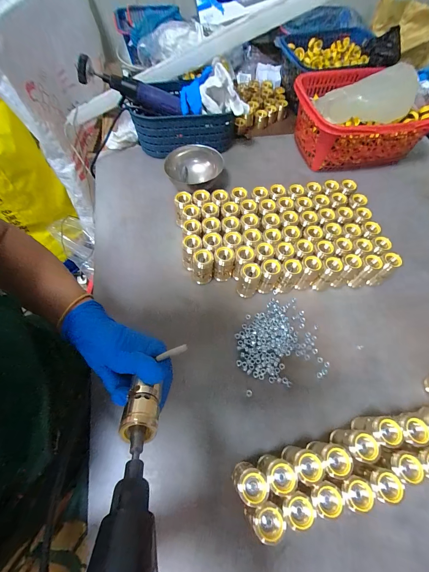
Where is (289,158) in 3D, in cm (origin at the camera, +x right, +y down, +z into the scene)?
(16.4, -28.0, 58.4)

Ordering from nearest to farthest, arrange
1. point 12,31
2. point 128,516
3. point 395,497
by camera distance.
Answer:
point 128,516 < point 395,497 < point 12,31

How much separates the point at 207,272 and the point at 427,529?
0.414m

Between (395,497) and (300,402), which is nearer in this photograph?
(395,497)

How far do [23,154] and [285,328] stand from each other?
782mm

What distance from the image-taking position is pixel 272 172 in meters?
0.589

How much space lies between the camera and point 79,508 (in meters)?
0.328

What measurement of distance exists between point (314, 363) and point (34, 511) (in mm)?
378

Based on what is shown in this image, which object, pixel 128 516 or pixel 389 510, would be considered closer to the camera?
pixel 128 516

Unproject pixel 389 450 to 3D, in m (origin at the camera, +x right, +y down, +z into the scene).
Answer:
(0.201, 0.189, 0.306)

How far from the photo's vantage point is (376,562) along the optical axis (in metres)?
0.296

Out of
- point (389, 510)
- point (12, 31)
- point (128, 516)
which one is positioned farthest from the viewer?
point (12, 31)

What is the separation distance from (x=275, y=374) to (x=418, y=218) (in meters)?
0.432

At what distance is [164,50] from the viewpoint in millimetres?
631

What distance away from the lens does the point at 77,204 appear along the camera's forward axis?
32.97 inches

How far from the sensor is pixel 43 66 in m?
0.651

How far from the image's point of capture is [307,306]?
432 millimetres

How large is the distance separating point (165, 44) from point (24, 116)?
36.8 centimetres

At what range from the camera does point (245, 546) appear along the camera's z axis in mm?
293

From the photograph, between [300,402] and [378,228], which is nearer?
[300,402]

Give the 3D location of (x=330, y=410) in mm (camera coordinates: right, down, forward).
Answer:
(157, 168, 360)

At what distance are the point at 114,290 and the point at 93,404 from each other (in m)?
0.169

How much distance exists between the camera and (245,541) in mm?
293
